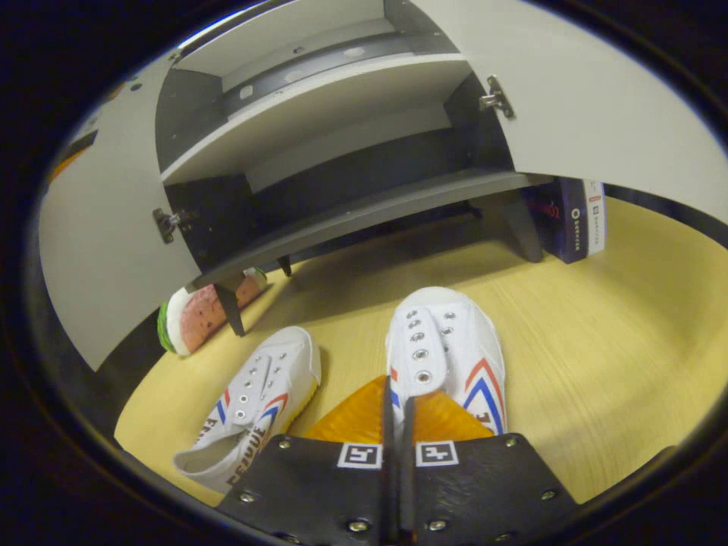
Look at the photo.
Depth reading at the point at (303, 428)?
A: 159 mm
B: 76 mm
A
is the point at (576, 199) more distant from the lens than the point at (475, 321)
A: Yes
B: No
A
Distance from camera to the point at (253, 400): does it exceed 80 mm?
A: Yes
B: No
A
